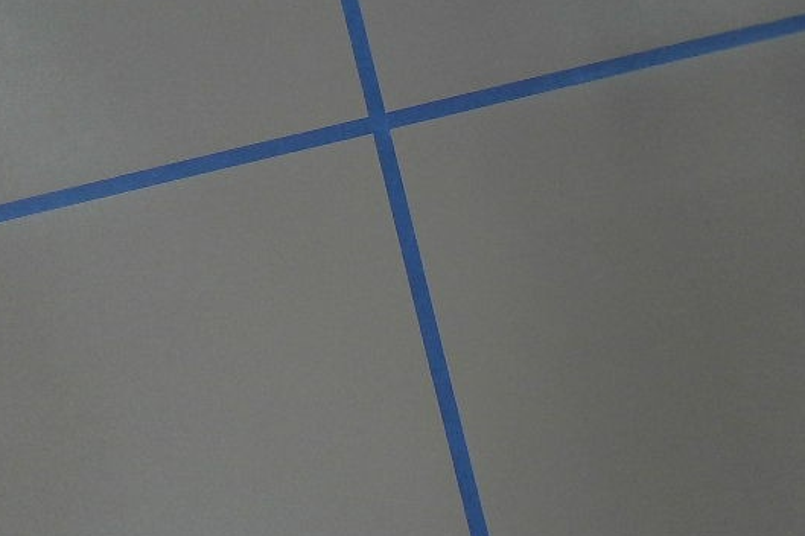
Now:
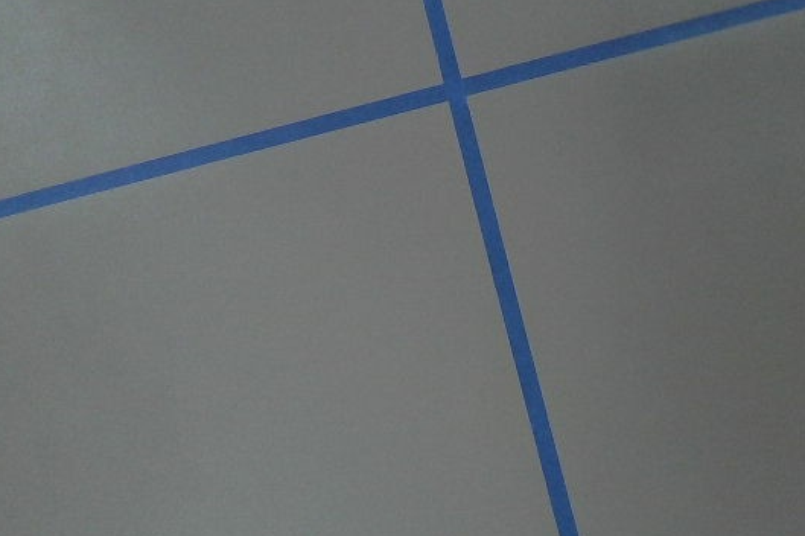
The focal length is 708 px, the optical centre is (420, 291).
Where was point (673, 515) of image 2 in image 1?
[579, 526]
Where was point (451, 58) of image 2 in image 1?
[376, 93]
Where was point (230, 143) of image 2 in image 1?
[160, 170]
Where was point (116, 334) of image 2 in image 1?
[45, 354]
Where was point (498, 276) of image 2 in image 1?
[418, 300]
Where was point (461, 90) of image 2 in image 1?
[385, 124]
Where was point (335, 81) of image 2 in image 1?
[264, 111]
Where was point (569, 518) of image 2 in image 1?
[483, 530]
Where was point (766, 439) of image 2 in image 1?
[665, 454]
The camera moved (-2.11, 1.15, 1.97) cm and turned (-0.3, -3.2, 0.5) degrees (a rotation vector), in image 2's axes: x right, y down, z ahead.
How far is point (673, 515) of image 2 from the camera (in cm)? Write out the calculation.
In image 1: (579, 526)
Lens distortion: small
Without the rotation = (579, 526) rotated by (0.3, 3.2, -0.5) degrees = (623, 524)
Disparity in x = 623 - 673 = -50 px
Pixels from centre = 623 - 420 = 203 px
Depth = (focal length × move right - pixels from centre × move ahead) / disparity = (708 × (-2.11) - 203 × 1.97) / (-50) = (-1493.88 - 399.91) / (-50) = -1893.79 / (-50) = 37.9 cm
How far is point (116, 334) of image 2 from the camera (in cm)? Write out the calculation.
In image 1: (45, 354)
Lens distortion: small
Without the rotation = (45, 354) rotated by (0.3, 3.2, -0.5) degrees = (95, 352)
Disparity in x = 95 - 116 = -21 px
Pixels from centre = 95 - 420 = -325 px
Depth = (focal length × move right - pixels from centre × move ahead) / disparity = (708 × (-2.11) - (-325) × 1.97) / (-21) = (-1493.88 - (-640.25)) / (-21) = -853.63 / (-21) = 40.6 cm
